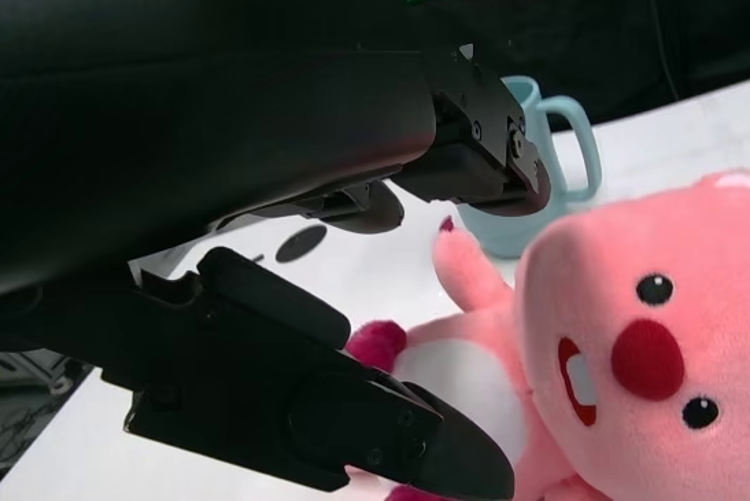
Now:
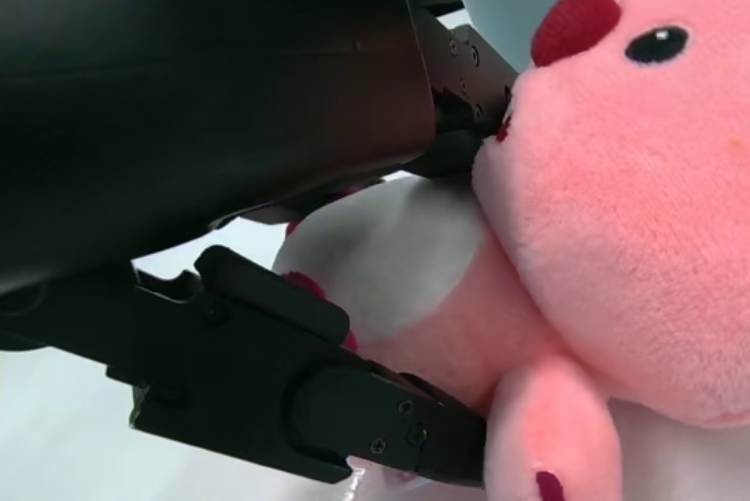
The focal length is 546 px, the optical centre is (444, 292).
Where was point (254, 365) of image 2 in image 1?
on the gripper
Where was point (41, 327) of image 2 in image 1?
on the gripper
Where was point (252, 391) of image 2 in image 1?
on the gripper
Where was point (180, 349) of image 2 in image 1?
on the gripper
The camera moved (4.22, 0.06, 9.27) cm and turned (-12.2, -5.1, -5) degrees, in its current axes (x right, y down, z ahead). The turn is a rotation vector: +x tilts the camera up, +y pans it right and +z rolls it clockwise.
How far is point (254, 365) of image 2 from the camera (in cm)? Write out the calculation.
Same point in image 1: it moves with the camera, so can't triangulate
Estimated depth ≈ 8.5 cm
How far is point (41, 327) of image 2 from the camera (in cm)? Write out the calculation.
Same point in image 1: it moves with the camera, so can't triangulate
Estimated depth ≈ 6.7 cm
